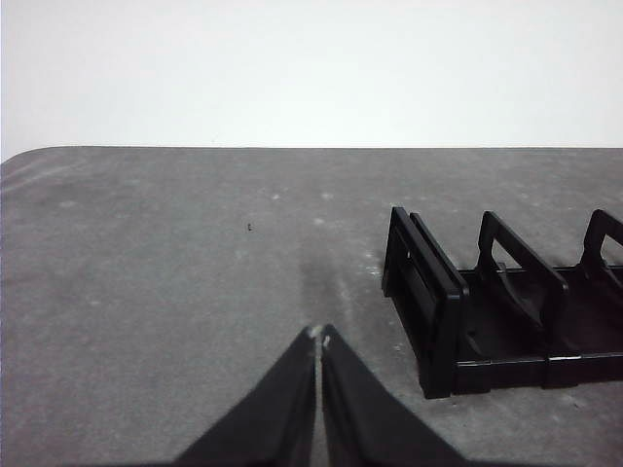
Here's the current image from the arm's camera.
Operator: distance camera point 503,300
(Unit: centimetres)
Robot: approximately 34.5 centimetres
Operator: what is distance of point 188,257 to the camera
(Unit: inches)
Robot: approximately 16.4 inches
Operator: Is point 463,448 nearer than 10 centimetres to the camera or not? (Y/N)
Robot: N
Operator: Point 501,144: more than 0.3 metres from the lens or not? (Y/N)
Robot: Y
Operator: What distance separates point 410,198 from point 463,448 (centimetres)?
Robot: approximately 35.0 centimetres
